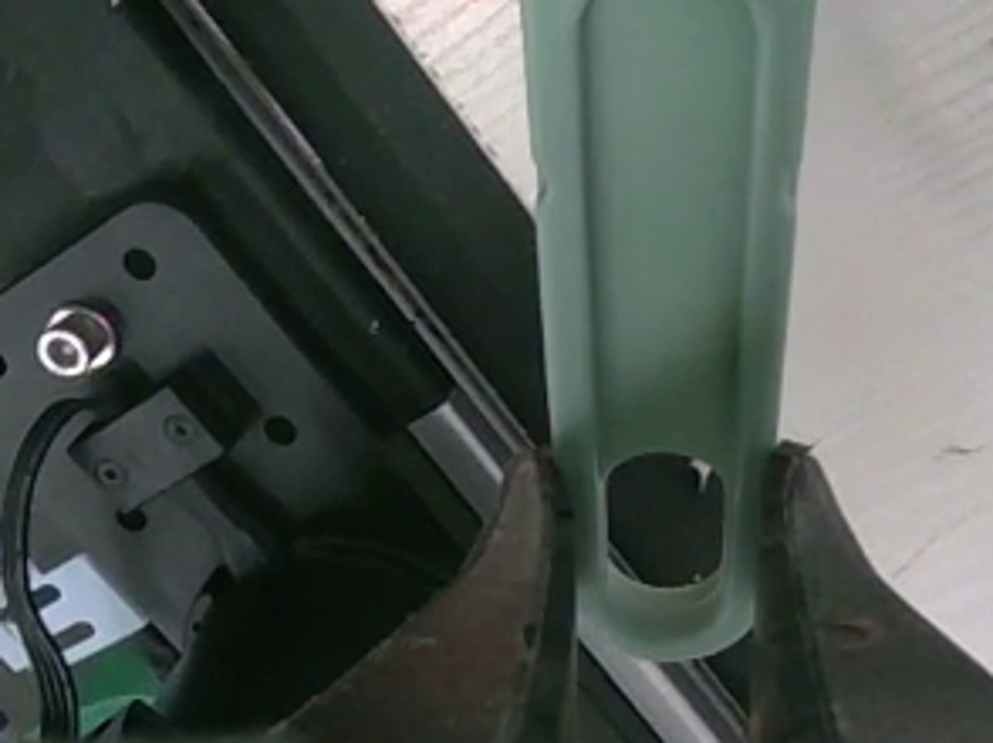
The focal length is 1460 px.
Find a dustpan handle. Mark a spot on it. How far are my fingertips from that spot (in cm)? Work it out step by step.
Where the fingertips would meet: at (678, 488), depth ≈ 14.9 cm
Dustpan handle: at (663, 55), depth ≈ 11.5 cm
Forward = object depth − fingertip depth = 11.5 − 14.9 = -3.4 cm
Right of the fingertips ≈ -0.1 cm
Down from the fingertips ≈ -3.8 cm
Distance = √(forward² + right² + down²) = √((-3.4)² + (-0.1)² + (-3.8)²) = 5.1 cm
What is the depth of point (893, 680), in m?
0.087
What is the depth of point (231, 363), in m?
0.277
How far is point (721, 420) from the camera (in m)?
0.135
